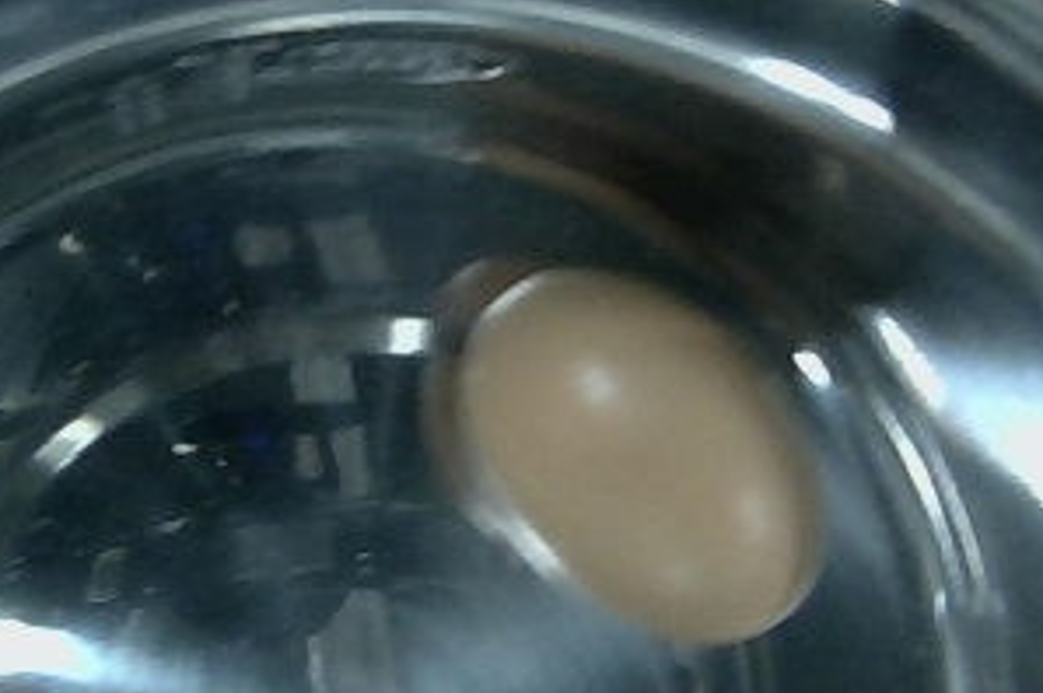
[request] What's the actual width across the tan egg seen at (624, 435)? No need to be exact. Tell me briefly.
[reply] About 0.06 m.
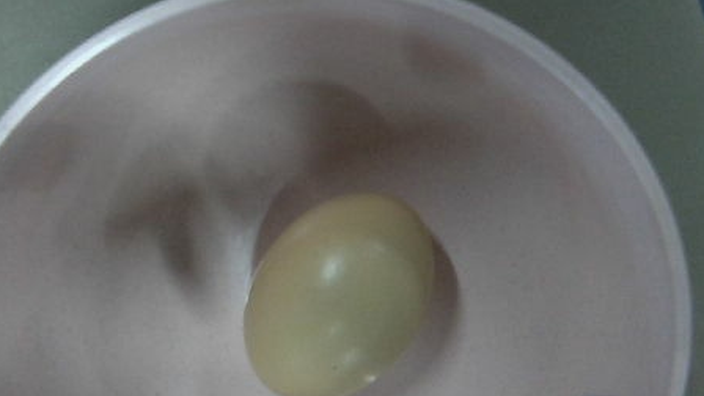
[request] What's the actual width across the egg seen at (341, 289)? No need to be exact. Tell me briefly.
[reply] About 0.06 m.
